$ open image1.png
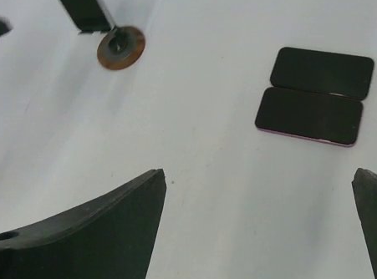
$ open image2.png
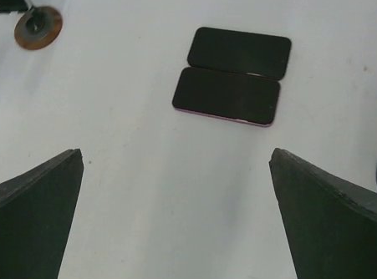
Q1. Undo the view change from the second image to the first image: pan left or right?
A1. right

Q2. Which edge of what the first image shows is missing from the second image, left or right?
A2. left

